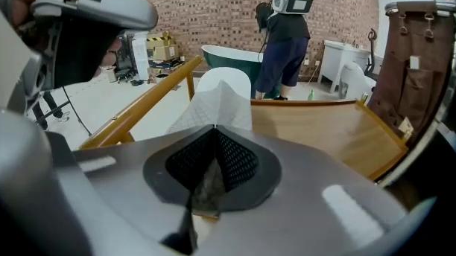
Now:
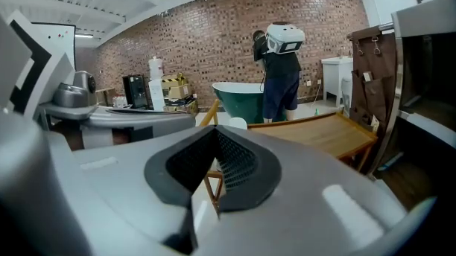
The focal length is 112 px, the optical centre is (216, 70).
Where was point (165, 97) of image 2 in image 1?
[149, 58]
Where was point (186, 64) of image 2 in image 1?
[175, 22]
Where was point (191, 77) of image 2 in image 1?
[179, 38]
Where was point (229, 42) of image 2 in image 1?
[226, 0]
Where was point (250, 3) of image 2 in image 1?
out of view
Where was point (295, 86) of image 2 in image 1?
[300, 58]
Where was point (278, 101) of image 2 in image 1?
[277, 73]
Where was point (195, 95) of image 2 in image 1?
[183, 58]
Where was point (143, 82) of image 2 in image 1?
[127, 42]
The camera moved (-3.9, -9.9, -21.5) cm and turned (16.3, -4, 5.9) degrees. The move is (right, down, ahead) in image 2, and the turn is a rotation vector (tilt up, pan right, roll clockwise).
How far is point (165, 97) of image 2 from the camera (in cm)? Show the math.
Match in image 1: (149, 58)
Lens distortion: too large to triangulate
Estimated depth ≈ 212.3 cm
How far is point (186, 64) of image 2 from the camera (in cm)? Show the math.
Match in image 1: (175, 22)
Lens distortion: small
Corrected for the turn = (175, 22) rotated by (-16.3, 4, -5.9) degrees = (183, 61)
Shift in x = 183 - 186 = -3 px, too small to triangulate
Estimated depth ≈ 232.9 cm
